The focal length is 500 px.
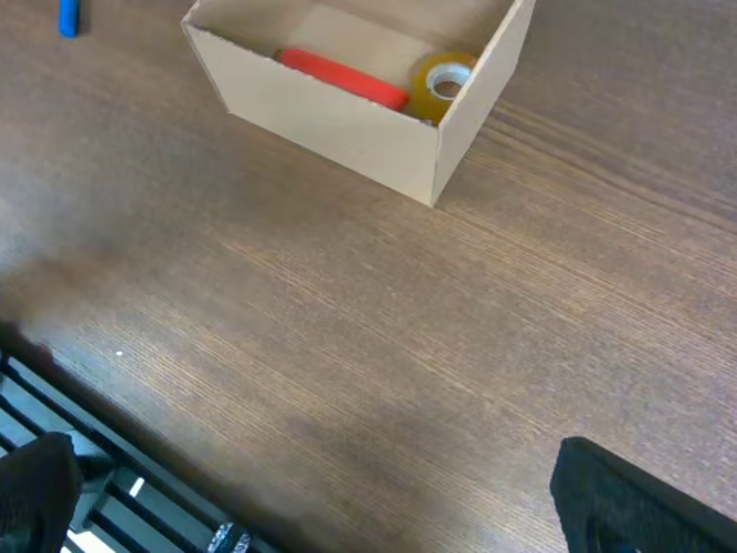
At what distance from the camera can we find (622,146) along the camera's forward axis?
37.9 cm

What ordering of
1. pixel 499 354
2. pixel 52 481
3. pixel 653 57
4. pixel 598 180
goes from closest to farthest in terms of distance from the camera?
1. pixel 52 481
2. pixel 499 354
3. pixel 598 180
4. pixel 653 57

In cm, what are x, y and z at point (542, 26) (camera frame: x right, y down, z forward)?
(13.9, -20.1, 41.4)

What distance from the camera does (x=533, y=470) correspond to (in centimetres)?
32.0

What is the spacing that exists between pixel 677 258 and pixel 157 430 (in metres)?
0.376

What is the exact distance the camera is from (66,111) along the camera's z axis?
0.431m

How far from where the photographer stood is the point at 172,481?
316 mm

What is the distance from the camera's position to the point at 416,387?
1.113 ft

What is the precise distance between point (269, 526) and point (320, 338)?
0.127m

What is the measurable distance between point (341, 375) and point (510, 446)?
0.117m

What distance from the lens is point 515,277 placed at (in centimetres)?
35.6

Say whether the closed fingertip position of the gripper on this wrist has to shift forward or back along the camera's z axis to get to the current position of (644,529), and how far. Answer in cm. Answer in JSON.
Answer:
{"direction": "back", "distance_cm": 2.0}

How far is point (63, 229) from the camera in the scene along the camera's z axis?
39.6 centimetres

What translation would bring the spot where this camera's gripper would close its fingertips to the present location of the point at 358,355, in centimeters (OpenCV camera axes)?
(0.2, 2.0, 25.4)

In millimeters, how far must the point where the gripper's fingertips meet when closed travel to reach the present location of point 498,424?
259

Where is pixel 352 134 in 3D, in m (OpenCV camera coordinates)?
(-0.012, -0.097, 0.340)

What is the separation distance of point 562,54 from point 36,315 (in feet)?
1.535

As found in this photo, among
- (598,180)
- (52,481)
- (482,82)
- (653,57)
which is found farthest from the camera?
(653,57)

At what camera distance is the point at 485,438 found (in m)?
0.327

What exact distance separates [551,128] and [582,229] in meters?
0.083

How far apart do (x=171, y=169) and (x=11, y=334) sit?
0.185m

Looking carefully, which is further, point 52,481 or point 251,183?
point 251,183

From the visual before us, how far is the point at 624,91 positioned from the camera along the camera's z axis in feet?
1.284

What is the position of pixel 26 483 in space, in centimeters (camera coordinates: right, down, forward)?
(-5.4, 3.3, 7.3)

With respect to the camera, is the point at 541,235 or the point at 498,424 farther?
the point at 541,235

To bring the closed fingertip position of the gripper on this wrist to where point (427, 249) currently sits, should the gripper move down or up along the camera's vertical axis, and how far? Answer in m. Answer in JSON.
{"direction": "up", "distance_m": 0.054}

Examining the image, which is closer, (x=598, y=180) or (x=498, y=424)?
(x=498, y=424)
